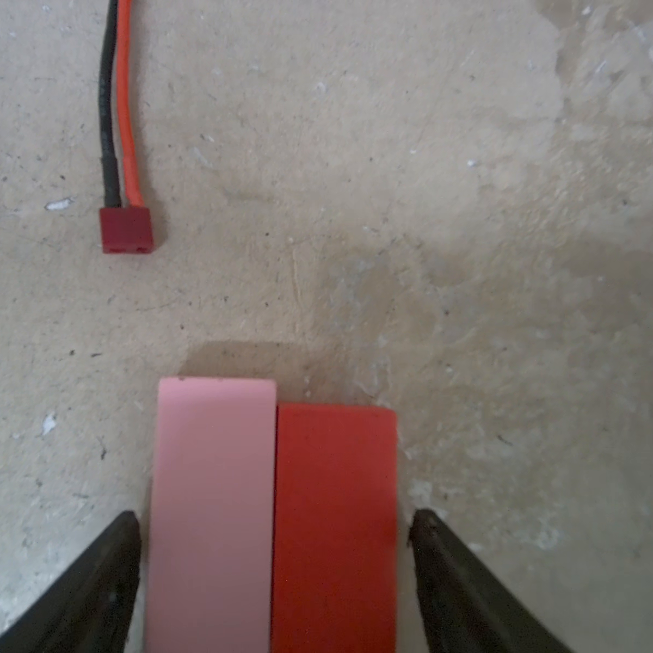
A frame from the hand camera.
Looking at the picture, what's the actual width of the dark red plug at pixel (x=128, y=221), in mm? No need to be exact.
approx. 13 mm
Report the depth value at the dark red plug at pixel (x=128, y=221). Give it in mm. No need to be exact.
approx. 101 mm
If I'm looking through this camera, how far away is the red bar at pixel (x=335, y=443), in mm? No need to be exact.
approx. 89 mm
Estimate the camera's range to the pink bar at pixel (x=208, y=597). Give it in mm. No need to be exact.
approx. 85 mm
